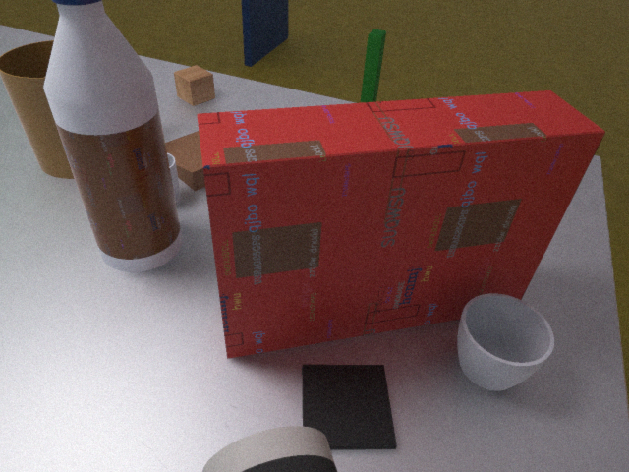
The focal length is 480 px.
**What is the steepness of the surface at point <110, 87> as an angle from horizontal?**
approx. 63 degrees

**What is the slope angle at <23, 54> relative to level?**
approx. 89 degrees

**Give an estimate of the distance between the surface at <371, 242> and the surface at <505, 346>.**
approx. 144 millimetres

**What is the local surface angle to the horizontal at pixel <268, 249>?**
approx. 90 degrees

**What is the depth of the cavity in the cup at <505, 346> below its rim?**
approx. 39 millimetres

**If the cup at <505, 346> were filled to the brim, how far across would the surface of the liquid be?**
approx. 55 millimetres

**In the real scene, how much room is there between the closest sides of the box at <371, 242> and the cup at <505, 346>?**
approx. 13 millimetres

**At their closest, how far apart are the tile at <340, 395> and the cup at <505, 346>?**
approx. 53 millimetres

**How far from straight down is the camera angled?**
approx. 48 degrees

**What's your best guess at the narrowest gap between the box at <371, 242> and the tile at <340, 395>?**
approx. 18 millimetres

